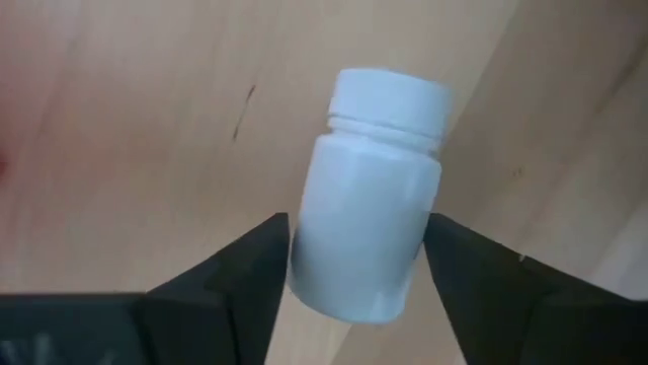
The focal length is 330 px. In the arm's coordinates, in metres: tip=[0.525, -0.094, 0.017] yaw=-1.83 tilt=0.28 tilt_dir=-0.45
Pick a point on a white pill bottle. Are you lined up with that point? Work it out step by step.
White pill bottle: pixel (370, 193)
Spot straight below the gripper: (355, 238)
Error right in the image ≈ 0.000 m
Error up in the image ≈ 0.019 m
Image right, in the arm's axes = (cos(yaw), sin(yaw)) = (cos(-1.83), sin(-1.83)) = (-0.256, -0.967)
Image up, in the arm's axes = (-sin(yaw), cos(yaw)) = (0.967, -0.256)
Move = error right × image right + error up × image up = 0.000 × (-0.256, -0.967) + 0.019 × (0.967, -0.256) = (0.018, -0.005) m
Target = tip + move = (0.525, -0.094) + (0.018, -0.005) = (0.543, -0.099) m
Distance to move = √(0.018² + (-0.005)²) = 0.019 m
Lined up (within 0.02 m)? 0.019 < 0.02, so yes
